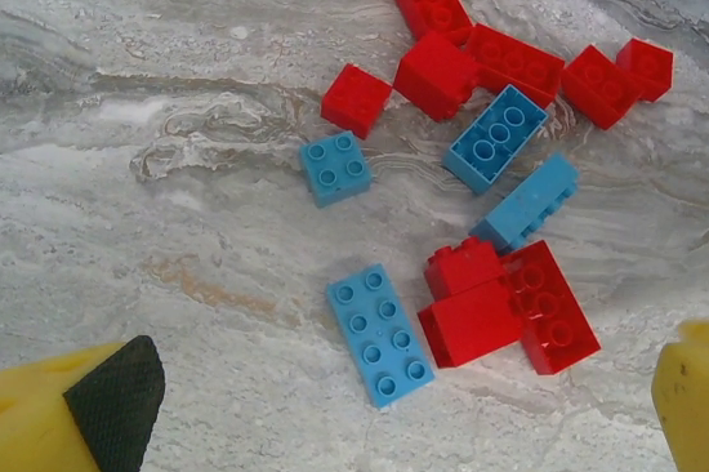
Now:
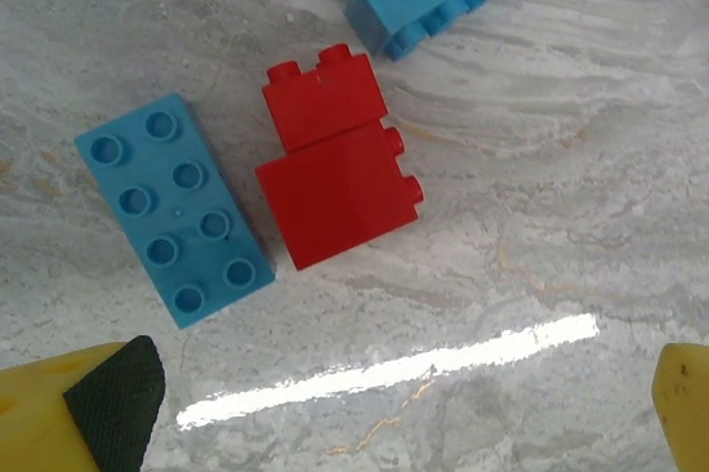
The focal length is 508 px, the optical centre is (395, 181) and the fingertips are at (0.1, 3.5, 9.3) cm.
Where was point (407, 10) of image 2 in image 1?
[515, 228]
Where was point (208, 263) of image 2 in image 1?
[398, 363]
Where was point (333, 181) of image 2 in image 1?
[475, 312]
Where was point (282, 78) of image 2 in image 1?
[445, 254]
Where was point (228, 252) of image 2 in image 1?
[410, 357]
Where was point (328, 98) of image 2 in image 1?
[470, 265]
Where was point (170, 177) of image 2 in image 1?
[377, 310]
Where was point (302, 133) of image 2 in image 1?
[458, 284]
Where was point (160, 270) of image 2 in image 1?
[371, 366]
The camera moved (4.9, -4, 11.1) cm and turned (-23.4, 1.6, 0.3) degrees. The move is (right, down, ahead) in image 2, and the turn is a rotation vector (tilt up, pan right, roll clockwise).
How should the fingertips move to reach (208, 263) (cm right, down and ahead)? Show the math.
Same point in image 1: (398, 363)
Lens distortion: small
Corrected for the turn = (398, 363) rotated by (23.4, -1.6, -0.3) degrees = (384, 148)
Disparity in x = 384 - 208 = 176 px
Pixels from centre = 384 - 395 = -11 px
Depth = (focal length * move right - pixels from centre * move ahead) / disparity = (508 * 4.9 - (-11) * 11.1) / 176 = (2489.2 - (-122.1)) / 176 = 2611.3 / 176 = 14.8 cm
Right of the camera = (x - centre x) * depth / focal length = (208 - 395) * 14.8 / 508 = -5.4 cm
Down from the camera = (y - centre y) * depth / focal length = (263 - 181) * 14.8 / 508 = 2.4 cm
Offset = (right, down, depth) - fingertips = (-5.4, 2.4, 14.8) - (0.1, 3.5, 9.3) = (-5.5, -1.1, 5.5) cm
Between the fingers? no
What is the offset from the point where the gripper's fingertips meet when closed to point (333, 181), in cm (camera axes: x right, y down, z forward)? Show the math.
Same point in image 1: (475, 312)
Lens distortion: small
Corrected for the turn = (475, 312) rotated by (23.4, -1.6, -0.3) degrees = (459, 101)
Disparity in x = 459 - 333 = 126 px
Pixels from centre = 459 - 395 = 64 px
Depth = (focal length * move right - pixels from centre * move ahead) / disparity = (508 * 4.9 - 64 * 11.1) / 126 = (2489.2 - 710.4) / 126 = 1778.8 / 126 = 14.1 cm
Right of the camera = (x - centre x) * depth / focal length = (333 - 395) * 14.1 / 508 = -1.7 cm
Down from the camera = (y - centre y) * depth / focal length = (181 - 181) * 14.1 / 508 = 0.0 cm
Offset = (right, down, depth) - fingertips = (-1.7, 0.0, 14.1) - (0.1, 3.5, 9.3) = (-1.8, -3.5, 4.8) cm
Between the fingers? no
